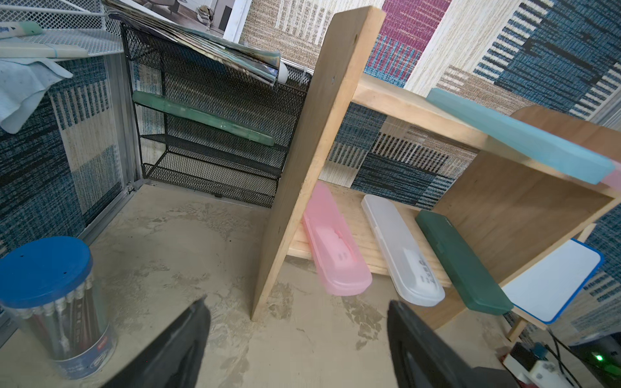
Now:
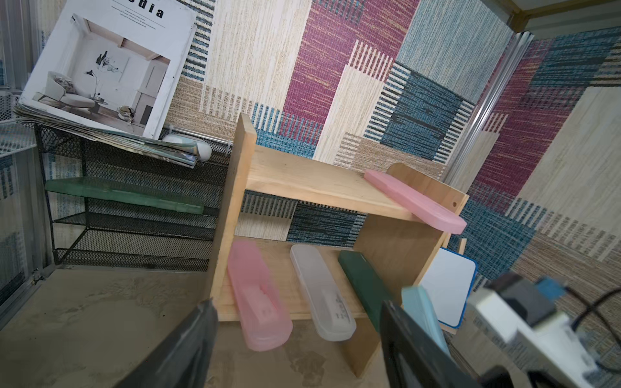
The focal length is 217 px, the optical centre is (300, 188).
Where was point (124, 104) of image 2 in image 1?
[202, 3]
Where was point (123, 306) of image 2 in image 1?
[197, 225]
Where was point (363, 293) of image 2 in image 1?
[450, 261]
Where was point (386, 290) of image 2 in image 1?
[480, 264]
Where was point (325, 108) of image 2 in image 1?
[430, 28]
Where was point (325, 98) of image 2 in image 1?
[434, 12]
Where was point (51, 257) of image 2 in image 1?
[140, 172]
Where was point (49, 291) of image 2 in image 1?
[140, 201]
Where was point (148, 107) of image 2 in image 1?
[228, 8]
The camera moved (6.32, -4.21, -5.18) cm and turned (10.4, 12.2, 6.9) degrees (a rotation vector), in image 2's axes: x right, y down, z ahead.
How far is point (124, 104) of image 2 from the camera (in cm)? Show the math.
In image 1: (202, 3)
Lens distortion: small, but non-square pixels can throw off triangulation
Estimated depth ~ 38.0 cm
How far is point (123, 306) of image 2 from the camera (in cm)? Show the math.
In image 1: (197, 225)
Lens distortion: small, but non-square pixels can throw off triangulation
Estimated depth ~ 51.3 cm
